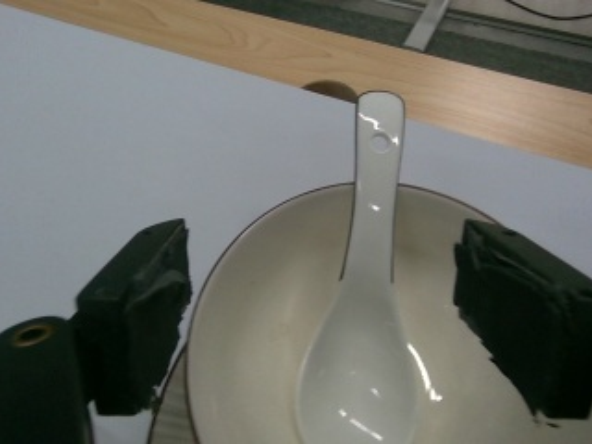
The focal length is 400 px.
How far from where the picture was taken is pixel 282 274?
0.149 metres

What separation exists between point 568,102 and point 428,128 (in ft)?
0.406

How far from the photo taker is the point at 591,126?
0.280 metres

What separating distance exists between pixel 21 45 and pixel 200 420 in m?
0.348

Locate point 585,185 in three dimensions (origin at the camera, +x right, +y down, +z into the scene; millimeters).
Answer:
(163, -20, 228)

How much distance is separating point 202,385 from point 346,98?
244mm

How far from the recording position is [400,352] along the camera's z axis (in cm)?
14.7

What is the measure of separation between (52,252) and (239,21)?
257mm

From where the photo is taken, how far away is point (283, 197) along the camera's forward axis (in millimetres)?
235

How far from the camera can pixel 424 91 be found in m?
0.302

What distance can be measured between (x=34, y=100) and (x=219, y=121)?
0.454 ft

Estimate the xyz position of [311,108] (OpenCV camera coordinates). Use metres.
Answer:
(0.010, -0.077, 0.272)

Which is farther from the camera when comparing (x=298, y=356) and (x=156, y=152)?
(x=156, y=152)

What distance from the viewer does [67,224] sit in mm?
227

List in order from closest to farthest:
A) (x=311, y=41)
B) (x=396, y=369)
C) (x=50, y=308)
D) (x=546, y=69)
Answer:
(x=396, y=369) → (x=50, y=308) → (x=311, y=41) → (x=546, y=69)

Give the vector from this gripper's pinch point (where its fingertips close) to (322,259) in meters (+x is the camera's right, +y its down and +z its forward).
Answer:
(0.004, 0.006, 0.041)

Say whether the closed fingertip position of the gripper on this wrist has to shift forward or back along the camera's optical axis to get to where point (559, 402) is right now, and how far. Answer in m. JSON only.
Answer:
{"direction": "back", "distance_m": 0.039}

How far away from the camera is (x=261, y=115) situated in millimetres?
270

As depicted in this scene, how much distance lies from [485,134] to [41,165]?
0.295 m

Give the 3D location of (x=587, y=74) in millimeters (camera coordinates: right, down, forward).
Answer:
(872, -441, 1214)

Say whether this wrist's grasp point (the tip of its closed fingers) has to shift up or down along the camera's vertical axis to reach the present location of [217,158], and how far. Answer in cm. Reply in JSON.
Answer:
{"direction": "up", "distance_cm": 4.9}

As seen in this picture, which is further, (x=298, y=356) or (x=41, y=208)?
(x=41, y=208)

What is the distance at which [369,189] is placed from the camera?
0.143 meters

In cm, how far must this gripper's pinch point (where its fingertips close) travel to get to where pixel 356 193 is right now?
4.0

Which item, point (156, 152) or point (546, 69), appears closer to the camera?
point (156, 152)

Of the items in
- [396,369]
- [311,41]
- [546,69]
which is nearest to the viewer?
[396,369]

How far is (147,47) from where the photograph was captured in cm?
31.1
